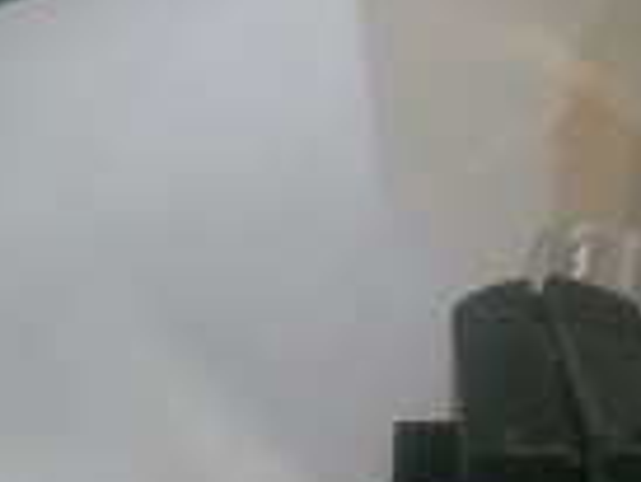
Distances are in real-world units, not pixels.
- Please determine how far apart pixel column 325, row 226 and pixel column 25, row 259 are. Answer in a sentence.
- The 3D distance between pixel column 325, row 226 and pixel column 25, row 259 comes to 0.097m.
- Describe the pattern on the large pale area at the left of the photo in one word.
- Plain
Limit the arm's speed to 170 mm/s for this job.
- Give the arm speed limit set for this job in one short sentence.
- The arm's speed limit is 170 mm/s.
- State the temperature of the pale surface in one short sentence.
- I can't tell the surface's temperature from a photo.
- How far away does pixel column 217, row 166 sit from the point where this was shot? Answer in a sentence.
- From the look of it, pixel column 217, row 166 is 0.369m from the camera.
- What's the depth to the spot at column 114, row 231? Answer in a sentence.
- The distance from the camera to the spot at column 114, row 231 is 0.351m.
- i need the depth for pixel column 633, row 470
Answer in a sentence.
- Looking through the camera, pixel column 633, row 470 is about 0.078m away.
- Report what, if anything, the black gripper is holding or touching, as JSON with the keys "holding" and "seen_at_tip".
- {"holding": "unclear", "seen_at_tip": "a clear, see-through piece that may be part of the gripper"}
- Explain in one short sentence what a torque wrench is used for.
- A torque wrench is used to tighten a bolt or nut to a set torque.
